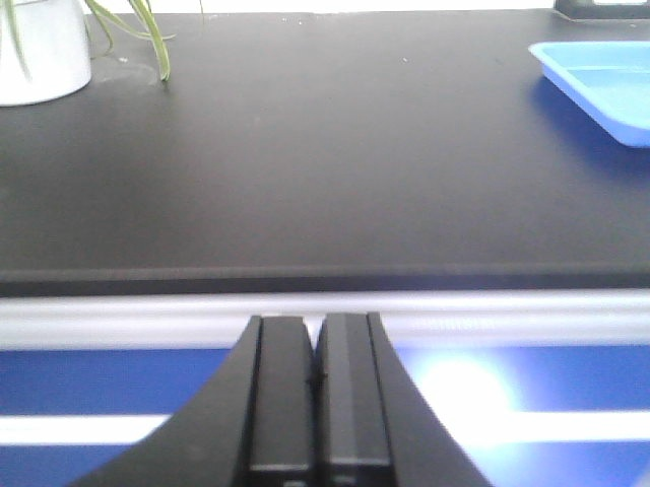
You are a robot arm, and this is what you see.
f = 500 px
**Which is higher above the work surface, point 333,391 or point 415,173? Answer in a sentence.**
Point 333,391 is higher.

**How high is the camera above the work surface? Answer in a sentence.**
The camera is at 8.5 in.

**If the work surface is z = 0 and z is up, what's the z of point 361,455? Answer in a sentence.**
It's 5.7 in up.

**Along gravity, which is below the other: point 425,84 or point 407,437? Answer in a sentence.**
Point 425,84 is lower.

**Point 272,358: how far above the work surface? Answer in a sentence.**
It's 5.3 in up.

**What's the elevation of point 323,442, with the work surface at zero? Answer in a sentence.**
Its height is 5.6 in.

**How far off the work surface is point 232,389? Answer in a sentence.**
Its height is 5.6 in.

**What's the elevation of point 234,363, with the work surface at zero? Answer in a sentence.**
Its height is 5.5 in.

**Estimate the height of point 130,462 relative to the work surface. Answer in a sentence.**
Its height is 6.0 in.

